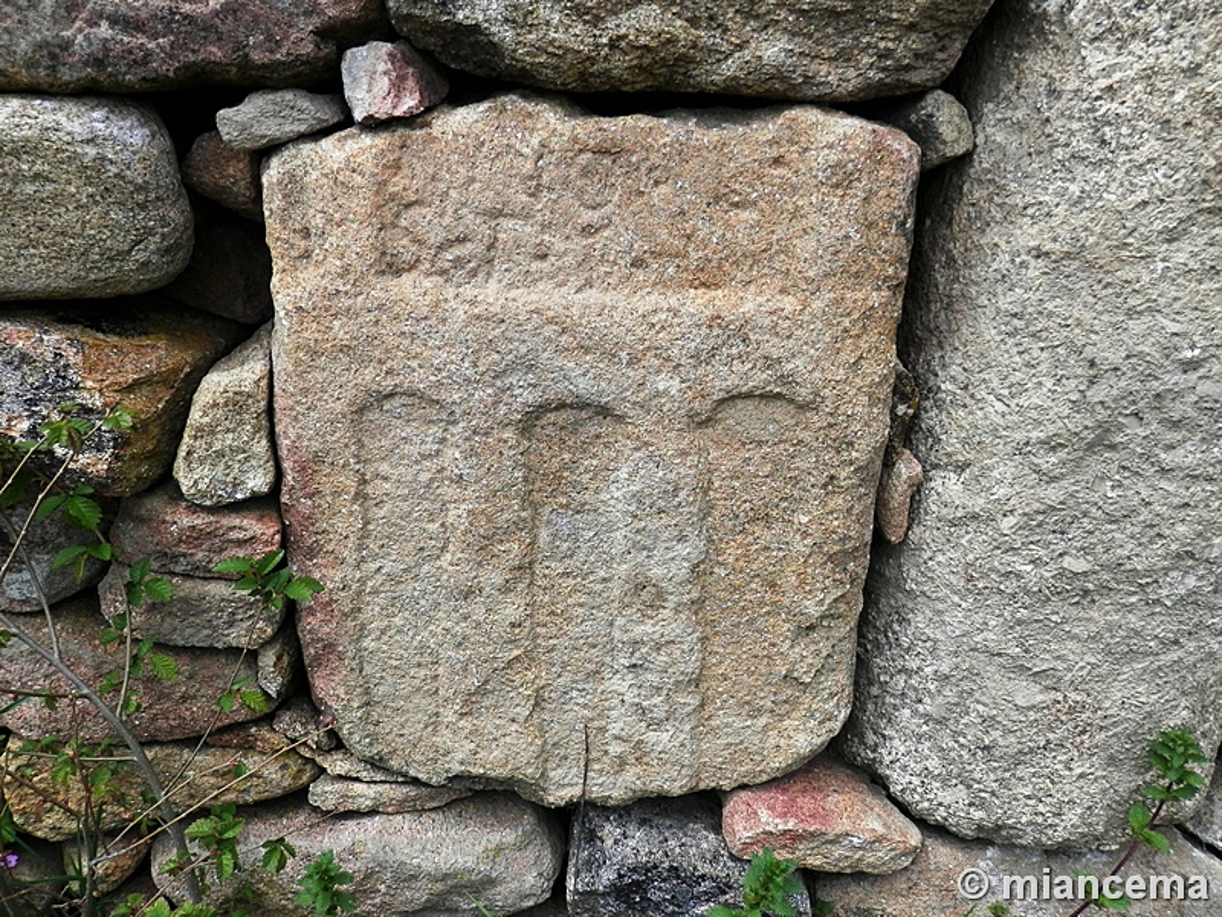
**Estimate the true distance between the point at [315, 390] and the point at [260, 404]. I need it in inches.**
About 1.9 inches

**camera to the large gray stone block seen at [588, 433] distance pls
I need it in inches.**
About 38.0 inches

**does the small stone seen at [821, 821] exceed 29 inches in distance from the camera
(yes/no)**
Yes

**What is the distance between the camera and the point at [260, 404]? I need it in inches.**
About 38.0 inches

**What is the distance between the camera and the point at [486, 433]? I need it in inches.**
About 37.7 inches

